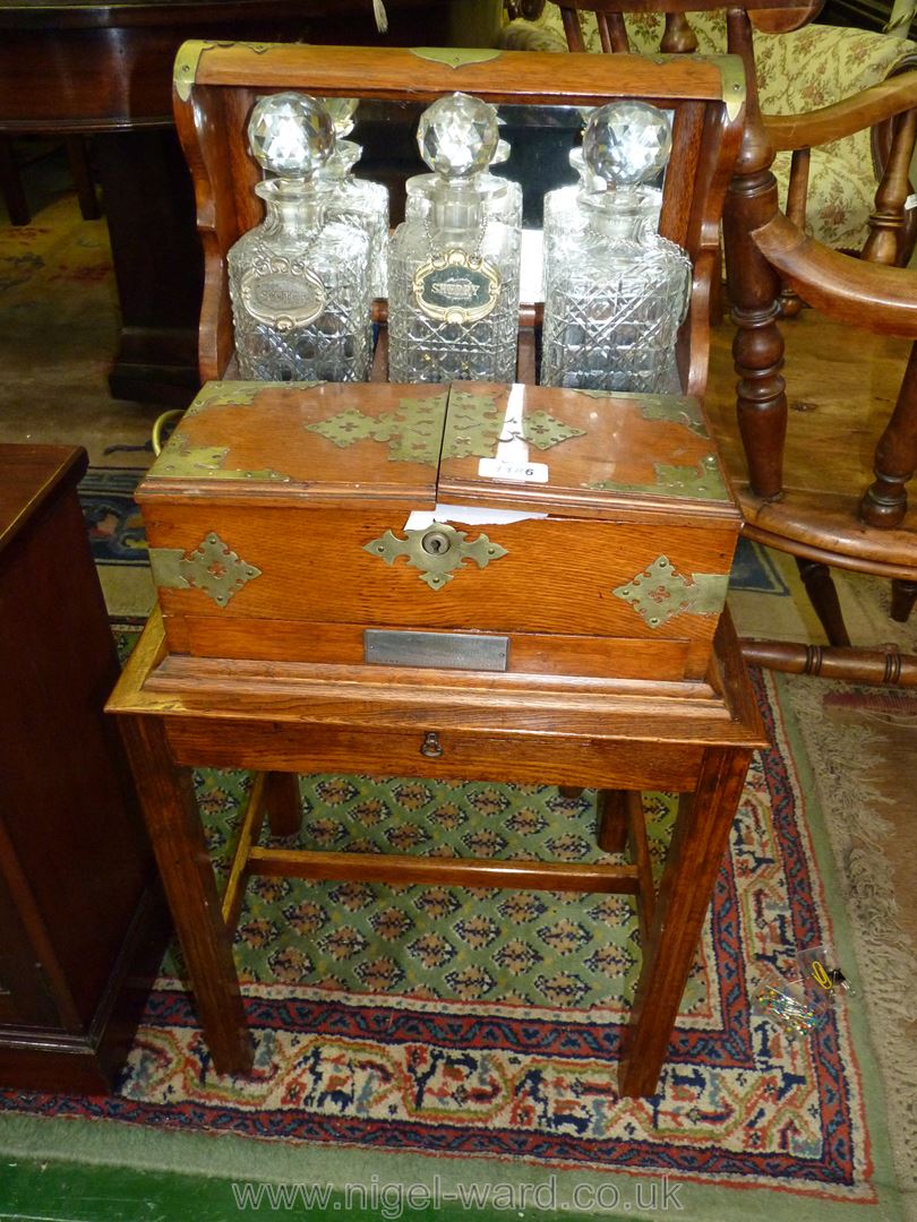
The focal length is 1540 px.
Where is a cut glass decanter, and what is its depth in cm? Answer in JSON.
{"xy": [455, 255], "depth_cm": 104.9}
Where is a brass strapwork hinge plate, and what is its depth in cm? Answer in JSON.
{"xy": [673, 593], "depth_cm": 97.6}
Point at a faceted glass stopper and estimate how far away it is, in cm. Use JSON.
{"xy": [290, 135], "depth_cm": 103.4}
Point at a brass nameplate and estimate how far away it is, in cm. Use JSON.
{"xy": [436, 650], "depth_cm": 101.1}
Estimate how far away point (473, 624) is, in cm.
100.4
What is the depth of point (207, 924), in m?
1.179
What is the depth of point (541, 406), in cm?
103.3
